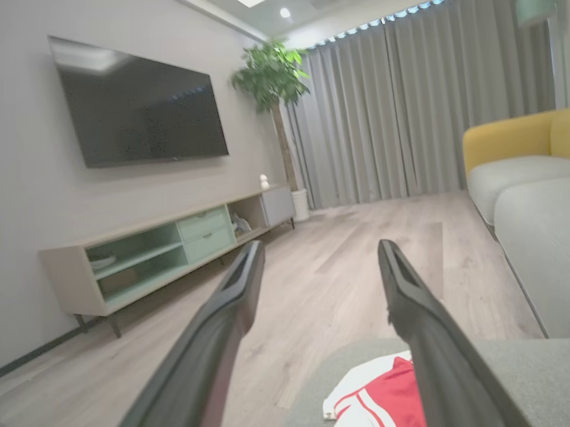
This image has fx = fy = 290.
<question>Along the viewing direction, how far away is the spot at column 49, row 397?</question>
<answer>Close to 1.12 metres.</answer>
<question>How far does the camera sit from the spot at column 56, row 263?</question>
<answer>1.52 metres or so.</answer>
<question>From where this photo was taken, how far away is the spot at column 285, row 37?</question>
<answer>About 3.66 metres.</answer>
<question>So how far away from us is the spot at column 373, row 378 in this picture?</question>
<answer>I'd estimate 0.30 metres.</answer>
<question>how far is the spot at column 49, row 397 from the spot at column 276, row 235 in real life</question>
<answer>~2.05 metres</answer>
